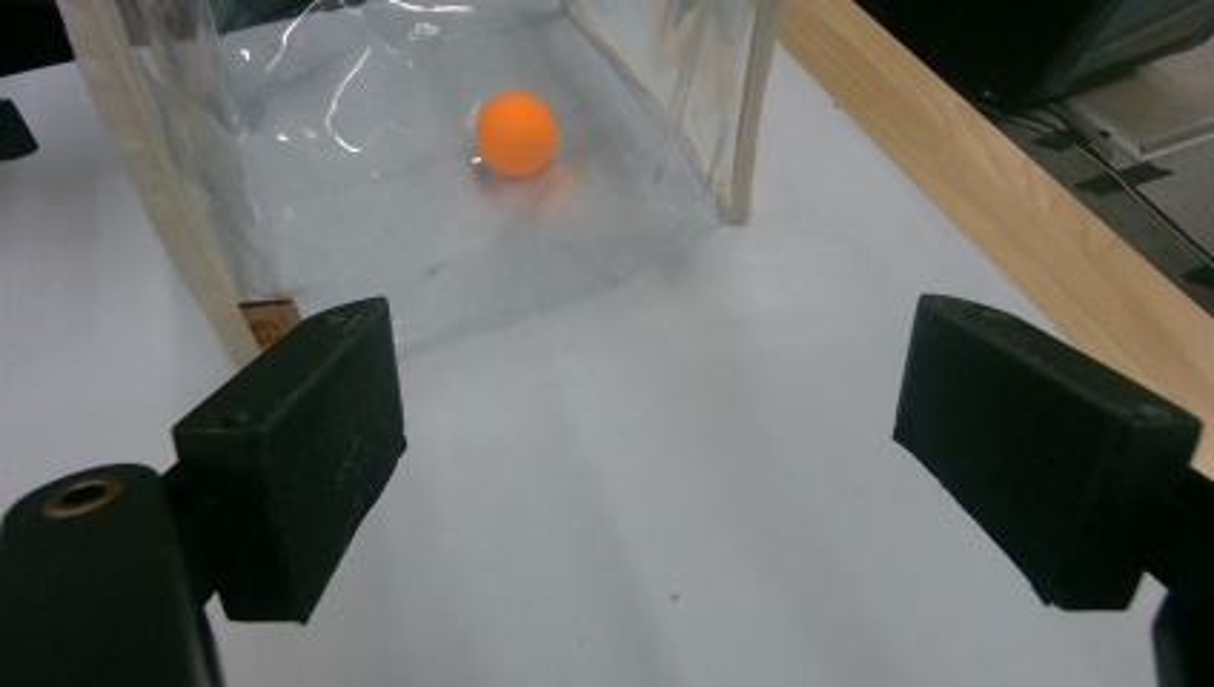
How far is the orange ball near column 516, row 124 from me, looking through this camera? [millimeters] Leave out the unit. 306
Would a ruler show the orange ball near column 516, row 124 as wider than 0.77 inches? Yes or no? yes
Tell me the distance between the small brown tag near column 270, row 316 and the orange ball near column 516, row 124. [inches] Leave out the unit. 5.9
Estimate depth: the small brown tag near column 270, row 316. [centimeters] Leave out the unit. 21.7
